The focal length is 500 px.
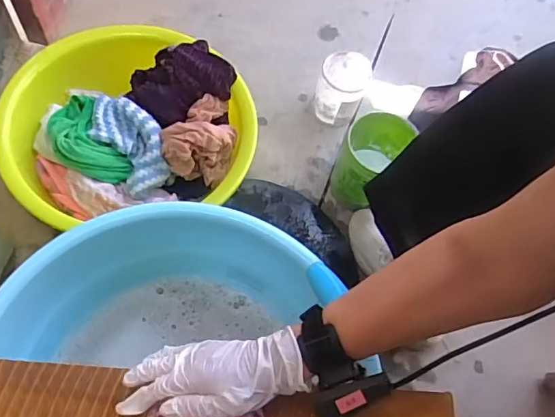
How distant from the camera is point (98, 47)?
748 mm

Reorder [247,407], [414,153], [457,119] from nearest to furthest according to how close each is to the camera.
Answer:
1. [247,407]
2. [457,119]
3. [414,153]

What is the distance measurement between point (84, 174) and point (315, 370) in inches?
16.71

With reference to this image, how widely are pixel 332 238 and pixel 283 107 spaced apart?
268 mm

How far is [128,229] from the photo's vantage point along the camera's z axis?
0.57 m

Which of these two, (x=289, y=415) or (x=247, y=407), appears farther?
(x=289, y=415)

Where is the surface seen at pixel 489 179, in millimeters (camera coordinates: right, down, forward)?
(249, -34, 609)

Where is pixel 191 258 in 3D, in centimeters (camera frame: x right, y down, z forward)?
(-11.3, 6.5, 64.0)

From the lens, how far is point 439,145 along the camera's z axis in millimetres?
589

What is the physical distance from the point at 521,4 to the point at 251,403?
1078 mm

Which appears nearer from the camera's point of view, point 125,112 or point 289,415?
point 289,415

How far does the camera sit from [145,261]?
62.1cm

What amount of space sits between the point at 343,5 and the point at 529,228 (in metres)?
0.82

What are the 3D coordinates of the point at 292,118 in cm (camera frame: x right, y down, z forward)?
(2.5, -16.1, 90.7)

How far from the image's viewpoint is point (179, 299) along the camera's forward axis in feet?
2.23

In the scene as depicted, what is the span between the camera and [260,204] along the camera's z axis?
31.46 inches

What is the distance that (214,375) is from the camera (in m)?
0.43

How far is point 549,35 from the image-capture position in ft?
3.57

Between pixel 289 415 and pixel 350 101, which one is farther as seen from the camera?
pixel 350 101

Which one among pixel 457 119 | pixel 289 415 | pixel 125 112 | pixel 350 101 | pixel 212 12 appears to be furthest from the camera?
pixel 212 12

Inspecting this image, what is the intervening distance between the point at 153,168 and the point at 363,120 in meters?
0.33

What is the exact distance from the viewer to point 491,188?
616 millimetres

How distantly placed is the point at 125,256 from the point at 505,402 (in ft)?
1.89
